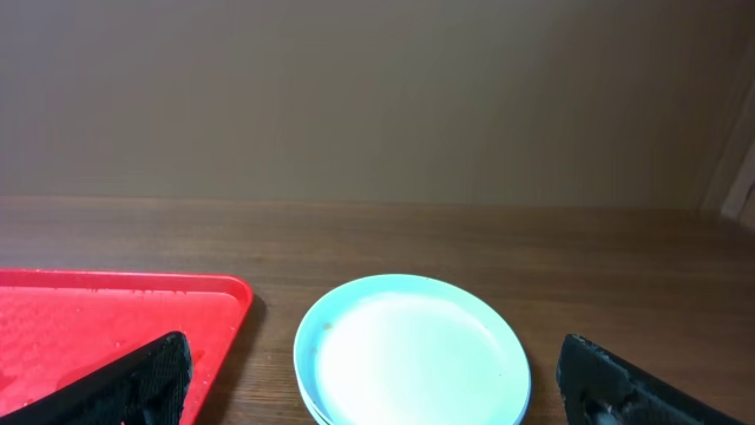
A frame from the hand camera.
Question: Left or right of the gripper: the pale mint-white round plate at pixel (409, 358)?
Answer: right

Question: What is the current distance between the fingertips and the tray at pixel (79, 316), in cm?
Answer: 40.5

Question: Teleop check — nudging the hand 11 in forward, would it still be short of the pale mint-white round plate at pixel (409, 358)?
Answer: no

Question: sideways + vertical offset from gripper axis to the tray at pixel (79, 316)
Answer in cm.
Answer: left 29.0 / down 17.7

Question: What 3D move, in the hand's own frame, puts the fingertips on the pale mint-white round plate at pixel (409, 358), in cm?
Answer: right 2.9 / down 17.7 / forward 17.2

